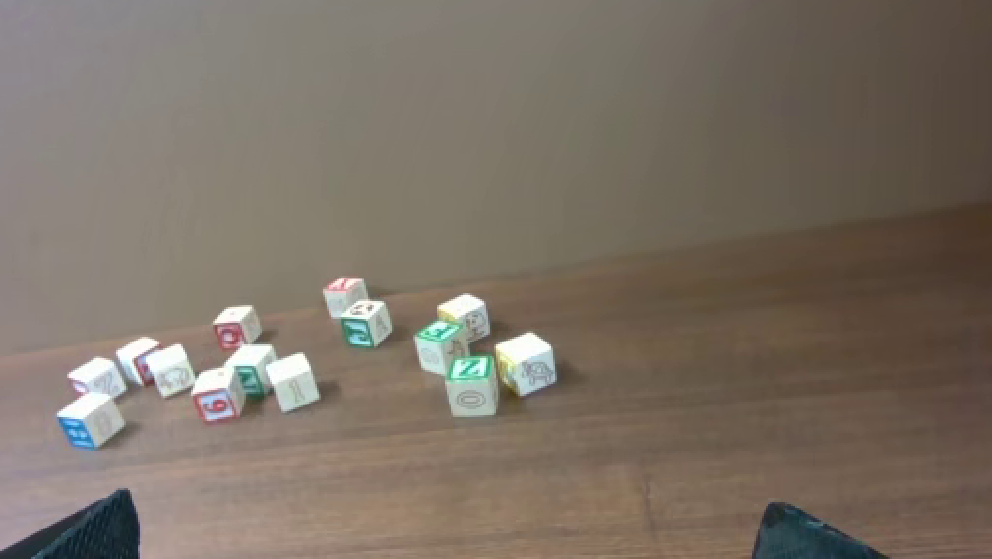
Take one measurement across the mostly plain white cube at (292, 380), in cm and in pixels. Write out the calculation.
True size: about 3.9 cm
Edge pixels: (285, 358), (301, 406)
Size in the image = sqrt((301 - 285)^2 + (406 - 358)^2) = 51 px
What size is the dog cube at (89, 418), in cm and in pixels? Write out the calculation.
True size: about 4.0 cm
Edge pixels: (79, 398), (102, 444)
Size in the image = sqrt((102 - 79)^2 + (444 - 398)^2) = 51 px
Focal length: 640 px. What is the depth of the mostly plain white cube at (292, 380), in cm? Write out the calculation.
Distance from the camera = focal length * true size / size in the image = 640 * 3.9 / 51 = 48.9 cm
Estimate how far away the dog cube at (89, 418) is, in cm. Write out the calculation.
Distance from the camera = focal length * true size / size in the image = 640 * 4.0 / 51 = 50.2 cm
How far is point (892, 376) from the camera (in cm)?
38.7
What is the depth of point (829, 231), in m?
0.582
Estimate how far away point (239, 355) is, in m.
0.516
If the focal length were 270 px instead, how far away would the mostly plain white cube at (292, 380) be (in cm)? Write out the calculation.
Distance from the camera = focal length * true size / size in the image = 270 * 3.9 / 51 = 20.6 cm
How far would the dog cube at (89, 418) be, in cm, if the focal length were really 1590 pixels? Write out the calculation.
Distance from the camera = focal length * true size / size in the image = 1590 * 4.0 / 51 = 124.7 cm
